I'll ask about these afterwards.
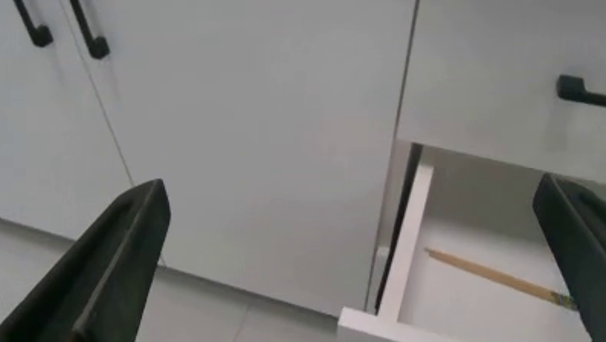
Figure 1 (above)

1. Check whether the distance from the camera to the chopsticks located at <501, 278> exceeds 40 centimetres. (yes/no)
yes
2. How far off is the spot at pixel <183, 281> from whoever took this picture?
100.8 centimetres
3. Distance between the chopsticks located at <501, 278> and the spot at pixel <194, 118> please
43.2 centimetres
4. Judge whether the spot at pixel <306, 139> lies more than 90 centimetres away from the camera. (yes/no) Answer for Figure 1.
no
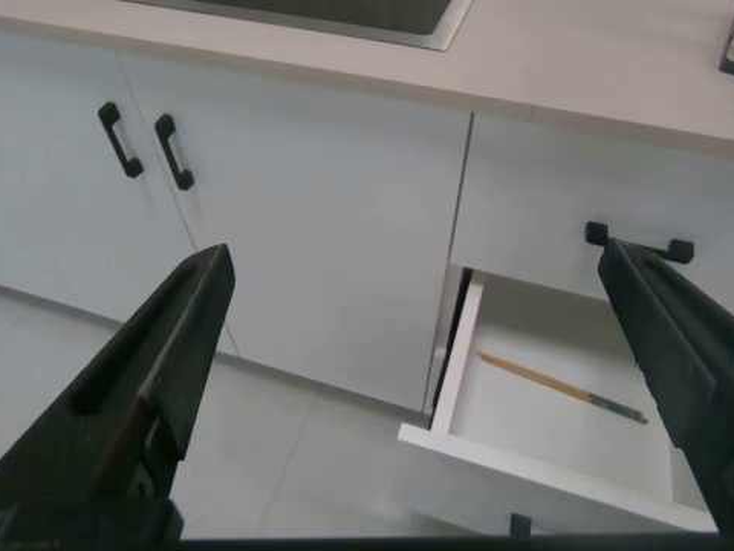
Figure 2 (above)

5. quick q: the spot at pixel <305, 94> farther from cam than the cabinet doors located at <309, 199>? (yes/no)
no
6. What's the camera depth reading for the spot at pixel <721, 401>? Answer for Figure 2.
8.3 centimetres
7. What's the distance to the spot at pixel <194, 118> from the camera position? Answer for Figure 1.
62.1 centimetres
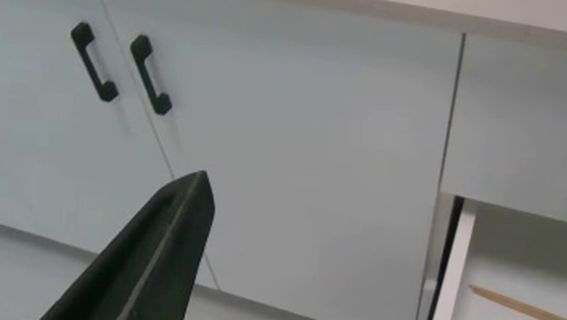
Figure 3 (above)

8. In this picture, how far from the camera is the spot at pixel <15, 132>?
87.1 centimetres
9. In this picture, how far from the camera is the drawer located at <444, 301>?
53.7 centimetres
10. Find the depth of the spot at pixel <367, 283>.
79.8 centimetres
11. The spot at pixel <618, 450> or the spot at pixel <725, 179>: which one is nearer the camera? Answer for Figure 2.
the spot at pixel <725, 179>
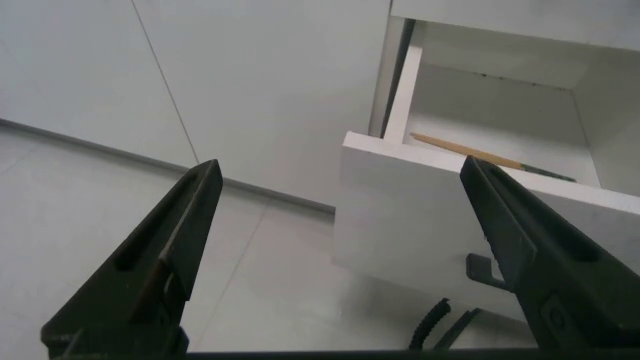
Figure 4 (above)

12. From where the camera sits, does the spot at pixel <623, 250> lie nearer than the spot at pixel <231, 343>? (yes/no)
yes
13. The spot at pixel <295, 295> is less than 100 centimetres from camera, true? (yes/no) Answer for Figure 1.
yes
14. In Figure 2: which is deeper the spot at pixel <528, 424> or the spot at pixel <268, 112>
the spot at pixel <528, 424>
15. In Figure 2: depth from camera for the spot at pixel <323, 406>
105.3 centimetres
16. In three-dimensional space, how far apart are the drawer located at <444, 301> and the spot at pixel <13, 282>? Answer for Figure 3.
100.3 centimetres
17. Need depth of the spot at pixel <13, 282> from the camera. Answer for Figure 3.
119.9 centimetres
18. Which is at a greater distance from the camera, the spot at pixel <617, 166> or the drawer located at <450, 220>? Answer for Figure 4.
the spot at pixel <617, 166>
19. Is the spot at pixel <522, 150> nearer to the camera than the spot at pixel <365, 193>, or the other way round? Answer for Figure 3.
the spot at pixel <522, 150>
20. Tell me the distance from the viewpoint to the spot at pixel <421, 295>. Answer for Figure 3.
76.2 centimetres
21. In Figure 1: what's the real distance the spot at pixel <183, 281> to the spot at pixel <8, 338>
97.4 centimetres
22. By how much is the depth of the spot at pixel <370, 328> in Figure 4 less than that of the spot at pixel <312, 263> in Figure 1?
9.9 centimetres
